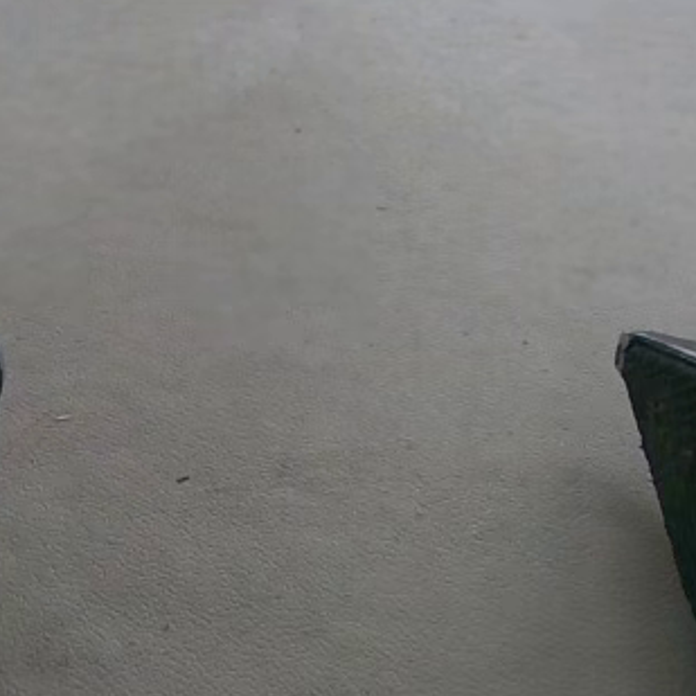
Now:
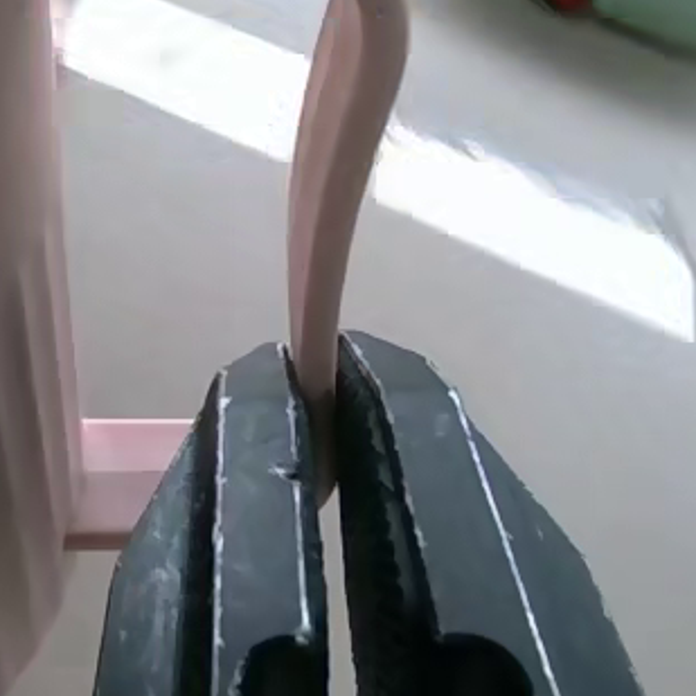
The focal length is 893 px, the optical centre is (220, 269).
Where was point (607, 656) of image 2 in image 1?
on the gripper
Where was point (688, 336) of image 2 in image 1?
out of view
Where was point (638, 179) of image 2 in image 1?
out of view
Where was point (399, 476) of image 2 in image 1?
on the gripper
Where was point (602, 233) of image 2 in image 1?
out of view
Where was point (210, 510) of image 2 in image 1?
on the gripper
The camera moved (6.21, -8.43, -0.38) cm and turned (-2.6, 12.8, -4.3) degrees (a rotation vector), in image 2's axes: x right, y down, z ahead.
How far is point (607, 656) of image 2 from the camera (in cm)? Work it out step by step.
Match in image 1: it moves with the camera, so can't triangulate
Depth ~ 5.9 cm
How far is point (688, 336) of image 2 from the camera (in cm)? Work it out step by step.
Match in image 1: out of view, so can't triangulate
Depth ~ 25.0 cm
